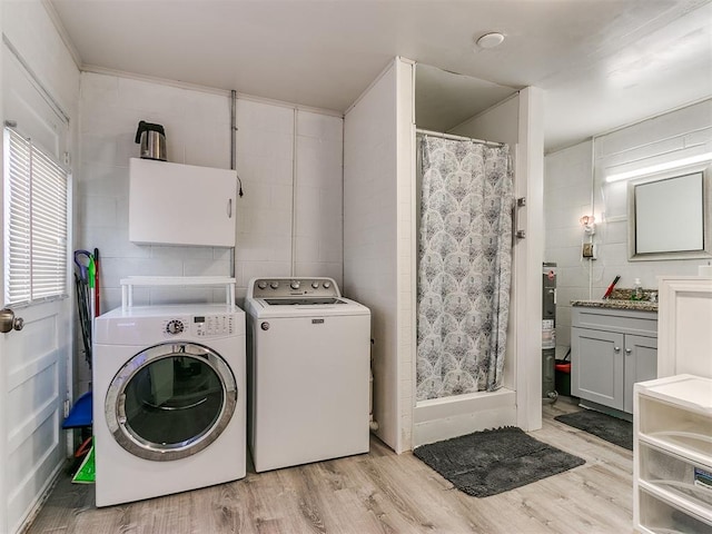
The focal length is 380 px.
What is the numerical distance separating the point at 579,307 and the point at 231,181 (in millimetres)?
2972

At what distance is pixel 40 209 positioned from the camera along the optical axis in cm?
184

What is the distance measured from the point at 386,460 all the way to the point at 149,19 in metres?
2.80

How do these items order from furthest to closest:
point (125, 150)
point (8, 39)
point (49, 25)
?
point (125, 150), point (49, 25), point (8, 39)

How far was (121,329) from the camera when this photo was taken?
1.79 metres

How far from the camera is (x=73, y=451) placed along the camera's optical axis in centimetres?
215

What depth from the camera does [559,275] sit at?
3.92 metres

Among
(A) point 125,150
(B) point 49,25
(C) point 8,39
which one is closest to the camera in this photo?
(C) point 8,39

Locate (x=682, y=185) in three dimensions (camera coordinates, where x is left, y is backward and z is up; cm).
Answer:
(-255, -294, 64)

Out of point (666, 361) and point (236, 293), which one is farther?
point (236, 293)

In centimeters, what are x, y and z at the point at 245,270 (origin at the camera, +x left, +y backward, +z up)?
(84, -286, -3)

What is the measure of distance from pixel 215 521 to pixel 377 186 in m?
2.07

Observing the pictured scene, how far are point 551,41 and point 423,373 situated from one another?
2.14 m

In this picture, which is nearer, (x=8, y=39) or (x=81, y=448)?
(x=8, y=39)

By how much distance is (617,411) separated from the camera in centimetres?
288

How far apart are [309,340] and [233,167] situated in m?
1.50

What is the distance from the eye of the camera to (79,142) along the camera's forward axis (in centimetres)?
244

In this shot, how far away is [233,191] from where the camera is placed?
2.53 metres

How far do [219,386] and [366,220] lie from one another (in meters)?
1.46

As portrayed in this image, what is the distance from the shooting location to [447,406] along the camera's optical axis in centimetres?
247

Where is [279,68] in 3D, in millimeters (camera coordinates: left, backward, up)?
(505, -2492, 1316)

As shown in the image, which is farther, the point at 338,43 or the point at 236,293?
the point at 236,293

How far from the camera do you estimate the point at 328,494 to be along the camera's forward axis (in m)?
1.91
